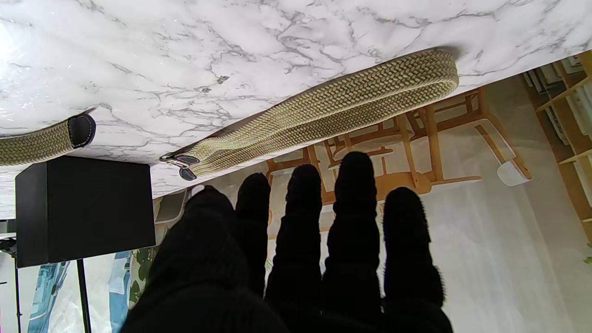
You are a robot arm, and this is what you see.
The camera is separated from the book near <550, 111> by 494 mm.
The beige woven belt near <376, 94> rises 31 mm from the table.
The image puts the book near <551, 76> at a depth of 498 mm.
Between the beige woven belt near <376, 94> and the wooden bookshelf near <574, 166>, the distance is 493 mm.
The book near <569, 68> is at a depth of 490 mm.
